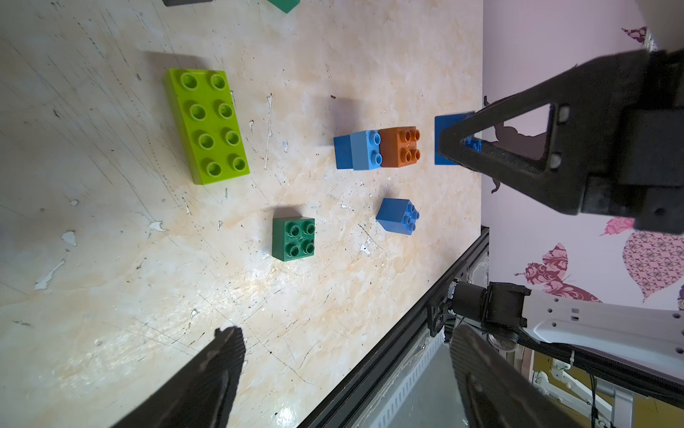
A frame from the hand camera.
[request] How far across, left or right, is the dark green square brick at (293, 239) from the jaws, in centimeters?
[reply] left 4
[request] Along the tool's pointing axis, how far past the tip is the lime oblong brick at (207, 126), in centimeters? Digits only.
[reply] 9
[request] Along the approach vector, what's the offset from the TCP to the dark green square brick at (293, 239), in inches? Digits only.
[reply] 4
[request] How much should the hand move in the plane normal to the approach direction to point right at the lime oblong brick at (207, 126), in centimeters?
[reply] left 9 / up 6
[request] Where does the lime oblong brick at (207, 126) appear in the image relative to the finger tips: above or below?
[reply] above
